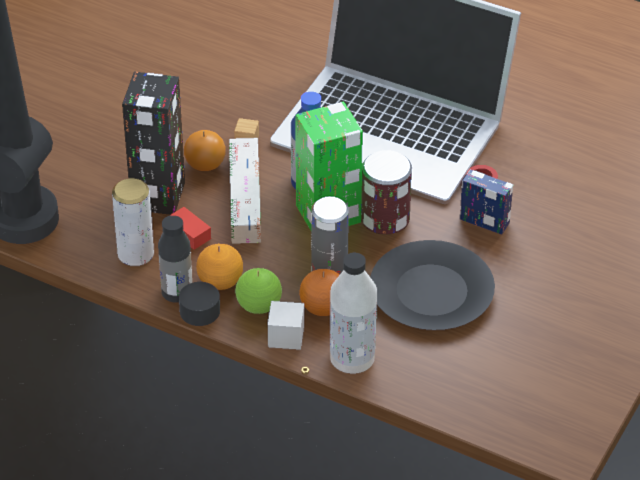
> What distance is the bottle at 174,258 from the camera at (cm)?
290
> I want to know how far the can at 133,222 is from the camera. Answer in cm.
295
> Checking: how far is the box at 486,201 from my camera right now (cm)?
303
